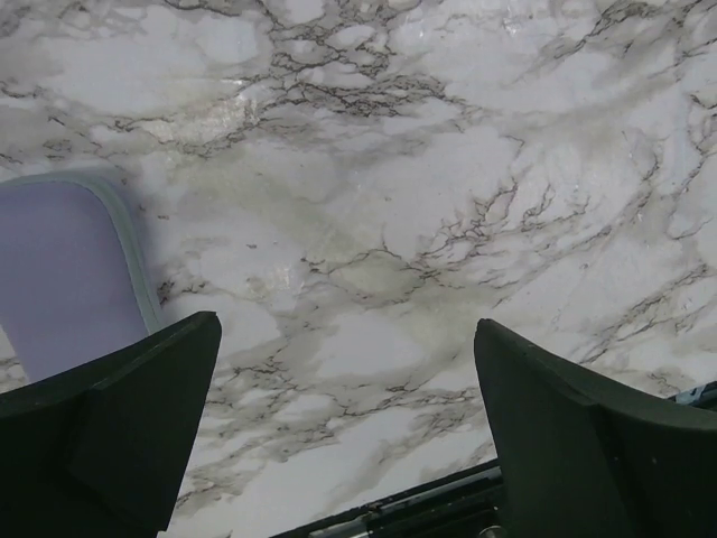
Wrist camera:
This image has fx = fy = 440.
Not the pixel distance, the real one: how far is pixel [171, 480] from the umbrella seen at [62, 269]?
about 18.2cm
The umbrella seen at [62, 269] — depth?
about 24.2cm
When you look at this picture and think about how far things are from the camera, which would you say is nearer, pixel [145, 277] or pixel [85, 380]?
pixel [85, 380]
